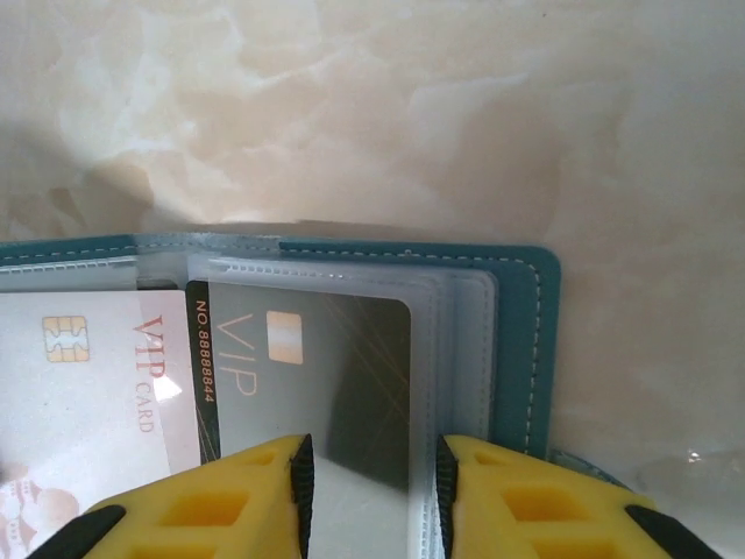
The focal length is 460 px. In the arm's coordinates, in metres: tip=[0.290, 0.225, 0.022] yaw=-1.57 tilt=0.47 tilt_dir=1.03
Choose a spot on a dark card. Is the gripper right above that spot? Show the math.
Dark card: pixel (338, 384)
Going straight down, the gripper lands at: (378, 454)
Gap right in the image ≈ -0.008 m
Gap up in the image ≈ 0.015 m
Image right, in the arm's axes = (cos(yaw), sin(yaw)) = (cos(-1.57), sin(-1.57)) = (0.001, -1.000)
Image up, in the arm's axes = (-sin(yaw), cos(yaw)) = (1.000, 0.001)
Move = gap right * image right + gap up * image up = -0.008 * (0.001, -1.000) + 0.015 * (1.000, 0.001) = (0.015, 0.008) m
New position = tip + move = (0.290, 0.225) + (0.015, 0.008) = (0.305, 0.233) m
Length of the move = sqrt(0.015^2 + 0.008^2) = 0.017 m
Lined up (within 0.02 m)? 0.017 < 0.02, so yes
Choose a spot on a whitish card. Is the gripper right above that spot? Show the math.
Whitish card: pixel (82, 396)
Going straight down, the gripper lands at: (378, 454)
Gap right in the image ≈ -0.072 m
Gap up in the image ≈ 0.005 m
Image right, in the arm's axes = (cos(yaw), sin(yaw)) = (cos(-1.57), sin(-1.57)) = (0.001, -1.000)
Image up, in the arm's axes = (-sin(yaw), cos(yaw)) = (1.000, 0.001)
Move = gap right * image right + gap up * image up = -0.072 * (0.001, -1.000) + 0.005 * (1.000, 0.001) = (0.005, 0.072) m
New position = tip + move = (0.290, 0.225) + (0.005, 0.072) = (0.295, 0.297) m
Length of the move = sqrt(0.005^2 + 0.072^2) = 0.072 m
Lined up (within 0.02 m)? 0.072 >= 0.02, so no
